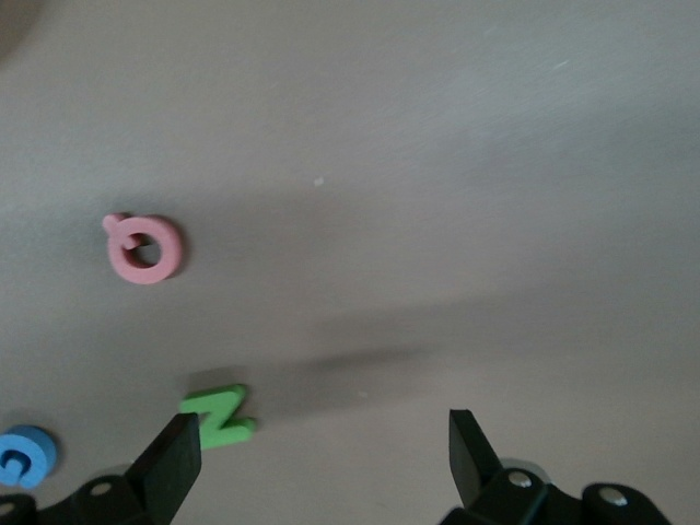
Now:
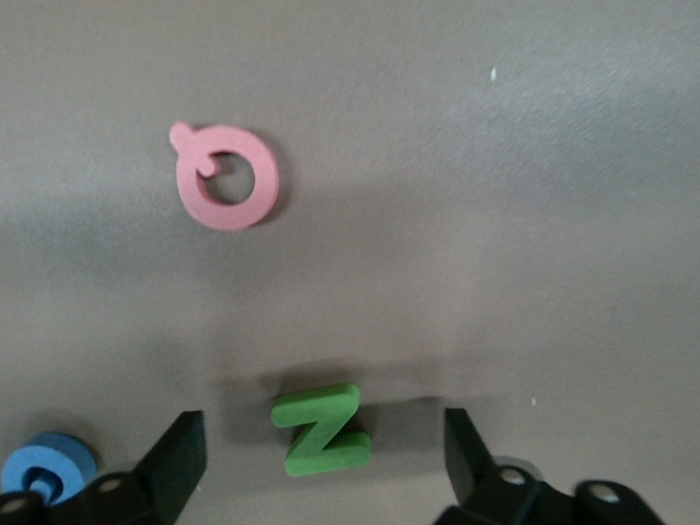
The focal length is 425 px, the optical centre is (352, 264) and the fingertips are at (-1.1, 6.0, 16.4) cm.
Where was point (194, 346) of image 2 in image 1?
[125, 360]
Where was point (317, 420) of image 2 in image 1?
[213, 410]
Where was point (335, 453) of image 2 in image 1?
[226, 431]
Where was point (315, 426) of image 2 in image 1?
[211, 414]
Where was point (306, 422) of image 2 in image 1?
[205, 411]
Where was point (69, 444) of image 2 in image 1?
[35, 433]
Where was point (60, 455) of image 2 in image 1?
[29, 441]
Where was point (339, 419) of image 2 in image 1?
[229, 408]
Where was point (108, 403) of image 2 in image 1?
[65, 402]
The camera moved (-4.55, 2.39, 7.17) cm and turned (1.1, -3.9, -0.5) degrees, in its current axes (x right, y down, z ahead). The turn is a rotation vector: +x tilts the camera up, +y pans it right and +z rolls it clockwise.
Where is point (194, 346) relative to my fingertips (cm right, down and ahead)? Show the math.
Same point in image 1: (125, 360)
Lens distortion: small
Without the rotation = (125, 360) rotated by (-1.1, 3.9, 0.5) degrees = (159, 363)
Shift in x = 159 - 194 = -35 px
Pixels from centre = 159 - 352 = -193 px
Depth = (focal length * move right - pixels from centre * move ahead) / shift = (425 * (-4.55) - (-193) * 7.17) / (-35) = (-1933.75 - (-1383.81)) / (-35) = -549.94 / (-35) = 15.7 cm
Right of the camera = (x - centre x) * depth / focal length = (194 - 352) * 15.7 / 425 = -5.8 cm
Down from the camera = (y - centre y) * depth / focal length = (346 - 264) * 15.7 / 425 = 3.0 cm
Offset = (right, down, depth) - fingertips = (-5.8, 3.0, 15.7) - (-1.1, 6.0, 16.4) = (-4.7, -3.0, -0.7) cm
If I closed now, would that point be between the fingertips? no
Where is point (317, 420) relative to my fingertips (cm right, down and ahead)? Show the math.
Same point in image 1: (213, 410)
Lens distortion: small
Without the rotation = (213, 410) rotated by (-1.1, 3.9, 0.5) degrees = (242, 415)
Shift in x = 242 - 317 = -75 px
Pixels from centre = 242 - 352 = -110 px
Depth = (focal length * move right - pixels from centre * move ahead) / shift = (425 * (-4.55) - (-110) * 7.17) / (-75) = (-1933.75 - (-788.7)) / (-75) = -1145.05 / (-75) = 15.3 cm
Right of the camera = (x - centre x) * depth / focal length = (317 - 352) * 15.3 / 425 = -1.3 cm
Down from the camera = (y - centre y) * depth / focal length = (420 - 264) * 15.3 / 425 = 5.6 cm
Offset = (right, down, depth) - fingertips = (-1.3, 5.6, 15.3) - (-1.1, 6.0, 16.4) = (-0.2, -0.4, -1.1) cm
If I closed now, would that point be between the fingertips? yes
